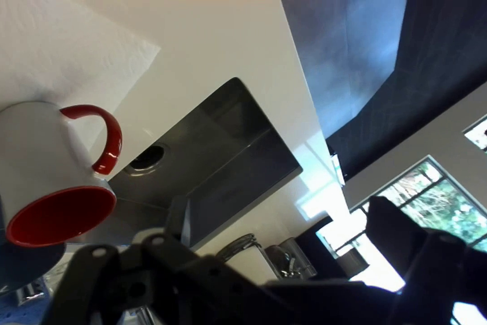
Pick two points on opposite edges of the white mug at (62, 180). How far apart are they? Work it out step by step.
Physical size ~ 12.6 cm
Endpoints: (50, 103), (72, 237)
Apparent size = sqrt((72 - 50)**2 + (237 - 103)**2) = 136 px
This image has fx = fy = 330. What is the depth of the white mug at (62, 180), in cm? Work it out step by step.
Distance from the camera = focal length * physical size / apparent size = 330 * 12.6 / 136 = 30.6 cm
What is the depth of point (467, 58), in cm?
322.8
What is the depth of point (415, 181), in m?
4.155
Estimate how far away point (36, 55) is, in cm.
26.9
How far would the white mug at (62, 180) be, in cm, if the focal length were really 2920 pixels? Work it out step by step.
Distance from the camera = focal length * physical size / apparent size = 2920 * 12.6 / 136 = 270.5 cm
